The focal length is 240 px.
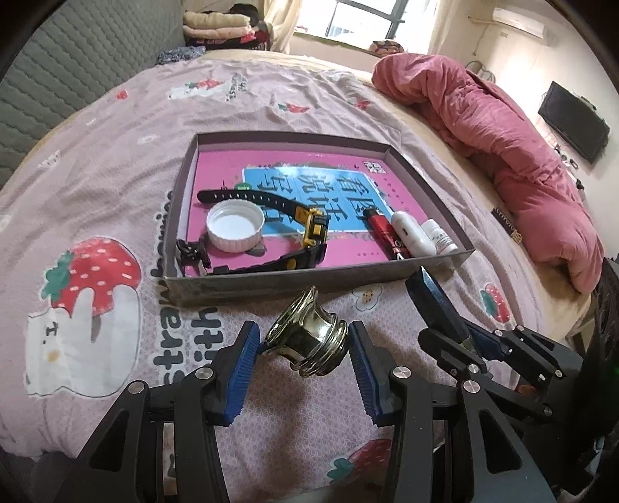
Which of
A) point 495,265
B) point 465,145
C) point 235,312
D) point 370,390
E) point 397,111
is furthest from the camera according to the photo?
point 397,111

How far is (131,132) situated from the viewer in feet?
0.916

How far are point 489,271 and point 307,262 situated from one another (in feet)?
0.942

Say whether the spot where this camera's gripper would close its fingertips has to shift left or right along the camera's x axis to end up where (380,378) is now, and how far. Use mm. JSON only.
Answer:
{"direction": "right", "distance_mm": 26}

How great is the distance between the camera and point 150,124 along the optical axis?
12.02 inches

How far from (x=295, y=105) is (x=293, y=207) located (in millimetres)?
385

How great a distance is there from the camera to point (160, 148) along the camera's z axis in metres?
0.266

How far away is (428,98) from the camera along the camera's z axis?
67.6 cm

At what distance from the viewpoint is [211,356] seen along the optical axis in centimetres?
14.7

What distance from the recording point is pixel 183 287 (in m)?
0.146

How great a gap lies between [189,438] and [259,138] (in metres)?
0.330

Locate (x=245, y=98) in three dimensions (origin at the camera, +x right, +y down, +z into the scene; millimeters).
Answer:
(-131, -365, 420)

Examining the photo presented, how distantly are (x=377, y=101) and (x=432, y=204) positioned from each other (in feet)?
1.532

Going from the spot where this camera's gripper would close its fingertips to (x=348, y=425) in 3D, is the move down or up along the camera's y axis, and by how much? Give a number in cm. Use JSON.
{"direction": "down", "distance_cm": 8.1}

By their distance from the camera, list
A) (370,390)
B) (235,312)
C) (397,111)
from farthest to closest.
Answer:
(397,111) → (235,312) → (370,390)

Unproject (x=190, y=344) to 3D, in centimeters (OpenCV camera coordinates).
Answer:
(-8.0, 5.5, 14.7)

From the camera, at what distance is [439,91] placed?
1.934 ft

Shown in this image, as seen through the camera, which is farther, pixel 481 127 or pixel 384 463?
pixel 481 127

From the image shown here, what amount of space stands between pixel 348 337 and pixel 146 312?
14.3cm

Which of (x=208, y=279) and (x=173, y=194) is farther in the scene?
(x=173, y=194)

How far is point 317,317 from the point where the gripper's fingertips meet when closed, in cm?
2.9

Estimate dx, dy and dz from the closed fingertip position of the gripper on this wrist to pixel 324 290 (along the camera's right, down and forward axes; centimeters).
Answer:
(1.5, -1.5, 5.9)

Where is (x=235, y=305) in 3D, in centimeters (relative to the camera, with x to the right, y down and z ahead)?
(-5.2, 3.0, 17.3)

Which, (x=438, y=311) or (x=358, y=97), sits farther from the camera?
(x=358, y=97)

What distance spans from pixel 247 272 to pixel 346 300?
0.277 feet

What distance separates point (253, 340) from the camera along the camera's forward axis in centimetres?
10.5

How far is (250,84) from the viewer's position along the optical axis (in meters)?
0.487
